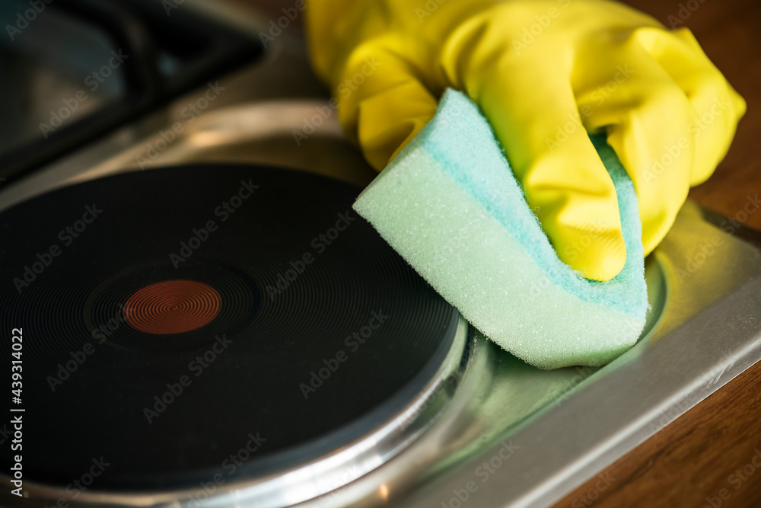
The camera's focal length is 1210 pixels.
1. Distance from camera: which is greater, the green sponge or the spot at pixel <390, 57>?
(A) the spot at pixel <390, 57> (B) the green sponge
(A)
2. Next: the spot at pixel <602, 279> or the spot at pixel <199, 192>, which is closer to the camera?
(A) the spot at pixel <199, 192> (B) the spot at pixel <602, 279>
(B)
3. In this picture, how far from the camera is the spot at pixel <431, 418>?
(A) 13.2 inches (B) 22.5 inches (C) 7.8 inches
(A)
